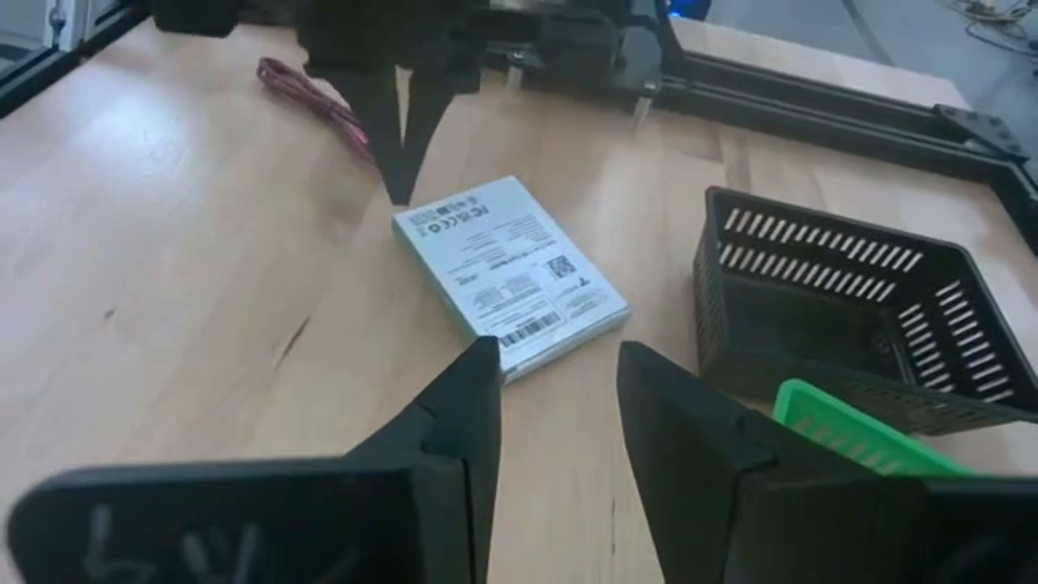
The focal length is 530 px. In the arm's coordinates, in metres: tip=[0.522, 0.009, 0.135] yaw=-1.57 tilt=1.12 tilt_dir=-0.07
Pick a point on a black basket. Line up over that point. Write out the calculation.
Black basket: pixel (845, 305)
Spot straight below the gripper: (487, 568)
Offset right in the picture: about 0.216 m
Offset up in the picture: about 0.158 m
Picture right, in the arm's axes = (cos(yaw), sin(yaw)) = (cos(-1.57), sin(-1.57)) = (0.001, -1.000)
Picture up, in the arm's axes = (-sin(yaw), cos(yaw)) = (1.000, 0.001)
Move = offset right * picture right + offset up * picture up = 0.216 * (0.001, -1.000) + 0.158 * (1.000, 0.001) = (0.158, -0.216) m
New position = tip + move = (0.522, 0.009) + (0.158, -0.216) = (0.680, -0.207) m
Distance to move = sqrt(0.158^2 + (-0.216)^2) = 0.268 m
Lined up before moving (within 0.02 m)? 0.268 >= 0.02, so no
